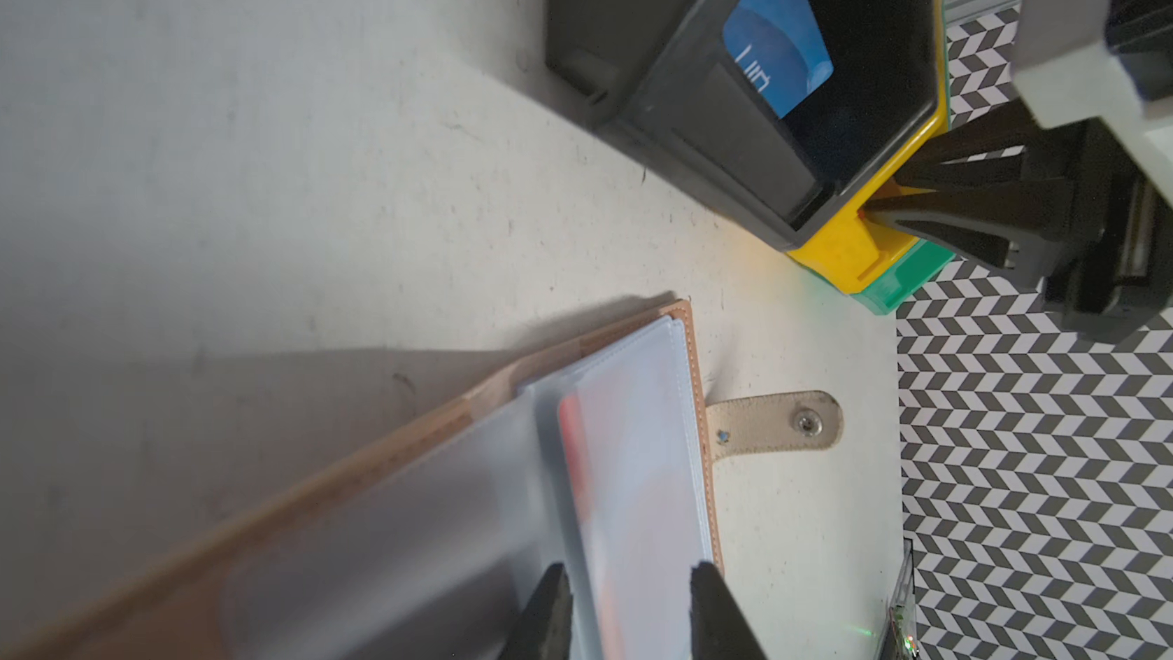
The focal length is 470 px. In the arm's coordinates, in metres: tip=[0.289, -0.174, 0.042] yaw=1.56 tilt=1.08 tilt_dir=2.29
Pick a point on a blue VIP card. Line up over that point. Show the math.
Blue VIP card: pixel (774, 40)
Going straight down, the gripper lands at: (527, 550)
Offset right in the image ≈ 0.045 m
Offset up in the image ≈ 0.128 m
Image right, in the arm's axes = (cos(yaw), sin(yaw)) = (cos(1.56), sin(1.56)) = (0.011, 1.000)
Image up, in the arm's axes = (-sin(yaw), cos(yaw)) = (-1.000, 0.011)
Move = offset right · image right + offset up · image up = 0.045 · (0.011, 1.000) + 0.128 · (-1.000, 0.011) = (-0.128, 0.046) m
Goal = tip + move = (0.289, -0.174) + (-0.128, 0.046) = (0.161, -0.128) m
Length of the move = √((-0.128)² + 0.046²) = 0.136 m
Lined up to begin with (within 0.02 m)? 0.136 ≥ 0.02, so no
